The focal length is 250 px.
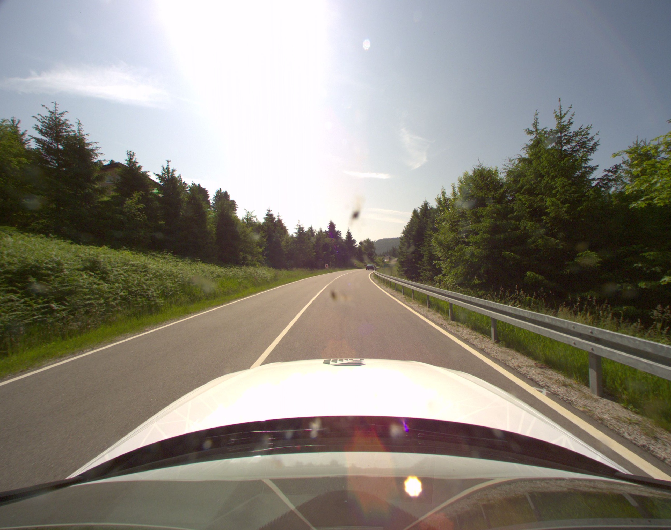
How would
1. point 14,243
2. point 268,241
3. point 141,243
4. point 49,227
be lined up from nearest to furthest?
point 14,243, point 49,227, point 141,243, point 268,241

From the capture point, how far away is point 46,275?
23.6 ft

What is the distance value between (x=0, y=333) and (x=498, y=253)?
671 inches

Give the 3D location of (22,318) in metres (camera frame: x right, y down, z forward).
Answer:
(-7.46, 1.27, 5.90)

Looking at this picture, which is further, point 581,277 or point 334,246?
point 334,246

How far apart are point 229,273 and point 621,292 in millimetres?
20915

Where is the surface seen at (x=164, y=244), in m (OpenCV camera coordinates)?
(-13.20, -1.44, 18.83)

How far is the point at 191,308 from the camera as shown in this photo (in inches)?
373

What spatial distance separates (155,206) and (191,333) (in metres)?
19.0

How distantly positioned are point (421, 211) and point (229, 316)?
143 feet

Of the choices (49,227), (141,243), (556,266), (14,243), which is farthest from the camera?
(141,243)

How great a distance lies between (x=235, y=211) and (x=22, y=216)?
55.1 ft

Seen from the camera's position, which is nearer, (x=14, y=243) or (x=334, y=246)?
(x=14, y=243)

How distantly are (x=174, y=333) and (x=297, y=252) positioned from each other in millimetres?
40896

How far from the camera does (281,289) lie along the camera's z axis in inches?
628

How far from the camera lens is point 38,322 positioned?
6.26 meters

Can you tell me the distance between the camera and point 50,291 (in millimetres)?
6853

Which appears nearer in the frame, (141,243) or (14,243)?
(14,243)

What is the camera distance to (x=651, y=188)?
599cm

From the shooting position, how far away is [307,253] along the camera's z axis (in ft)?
152

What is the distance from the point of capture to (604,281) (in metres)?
11.3

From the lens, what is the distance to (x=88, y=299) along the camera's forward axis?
7.82m

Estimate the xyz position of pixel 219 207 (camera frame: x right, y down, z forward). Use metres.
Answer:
(-11.58, -5.23, 23.98)
